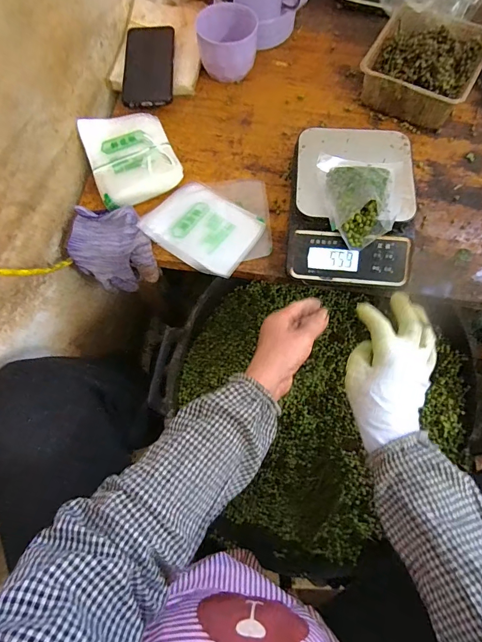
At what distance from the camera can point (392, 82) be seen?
0.55 meters

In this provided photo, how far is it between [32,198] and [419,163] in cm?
52.4

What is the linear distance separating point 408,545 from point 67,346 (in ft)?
1.67

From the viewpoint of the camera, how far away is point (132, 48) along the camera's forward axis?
0.62m

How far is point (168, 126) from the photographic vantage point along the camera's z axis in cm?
57.6

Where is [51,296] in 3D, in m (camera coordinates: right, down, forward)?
(-0.261, -0.033, 0.523)

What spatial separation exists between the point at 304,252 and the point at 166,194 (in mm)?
218

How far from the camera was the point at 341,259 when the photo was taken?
1.542 feet

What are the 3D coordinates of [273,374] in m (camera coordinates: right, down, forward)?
(0.031, 0.051, 0.364)

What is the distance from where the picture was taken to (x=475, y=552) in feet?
0.96

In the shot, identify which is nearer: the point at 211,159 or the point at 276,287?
the point at 211,159

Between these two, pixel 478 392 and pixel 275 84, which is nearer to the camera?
pixel 478 392

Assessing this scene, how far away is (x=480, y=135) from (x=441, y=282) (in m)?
0.27

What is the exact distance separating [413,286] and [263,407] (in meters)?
0.26

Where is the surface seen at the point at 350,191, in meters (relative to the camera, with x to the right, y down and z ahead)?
(0.126, -0.149, 0.437)

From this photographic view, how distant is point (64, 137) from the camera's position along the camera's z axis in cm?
51.2

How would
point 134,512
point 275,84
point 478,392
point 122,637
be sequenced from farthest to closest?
1. point 275,84
2. point 478,392
3. point 134,512
4. point 122,637

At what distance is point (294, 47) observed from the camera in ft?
2.17

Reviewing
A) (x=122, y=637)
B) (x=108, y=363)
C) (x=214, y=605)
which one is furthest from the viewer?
(x=108, y=363)

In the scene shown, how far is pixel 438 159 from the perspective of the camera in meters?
0.55

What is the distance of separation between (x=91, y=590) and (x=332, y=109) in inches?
26.09

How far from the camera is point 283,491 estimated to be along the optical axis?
59.1 cm

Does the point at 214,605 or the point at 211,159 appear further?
the point at 211,159
